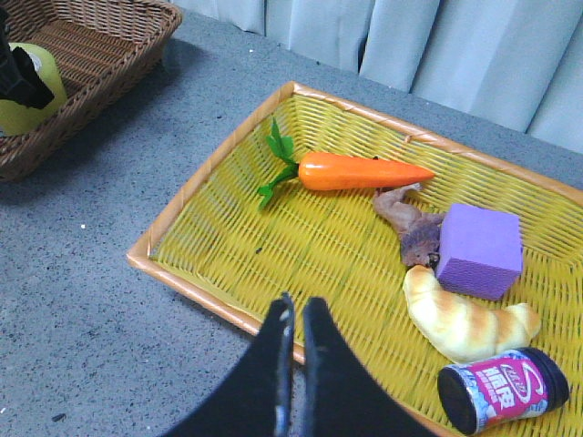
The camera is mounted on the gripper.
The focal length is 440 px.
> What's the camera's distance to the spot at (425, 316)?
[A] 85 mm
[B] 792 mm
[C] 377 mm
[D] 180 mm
C
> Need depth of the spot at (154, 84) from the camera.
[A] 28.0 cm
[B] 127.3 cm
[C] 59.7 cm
C
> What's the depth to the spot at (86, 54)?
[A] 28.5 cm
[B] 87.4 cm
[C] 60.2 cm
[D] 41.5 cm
C
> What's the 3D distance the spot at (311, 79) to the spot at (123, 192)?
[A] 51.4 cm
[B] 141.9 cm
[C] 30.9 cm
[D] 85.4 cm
C
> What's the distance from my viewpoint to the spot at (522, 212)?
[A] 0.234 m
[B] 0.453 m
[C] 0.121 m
B
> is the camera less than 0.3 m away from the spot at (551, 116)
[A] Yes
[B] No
B
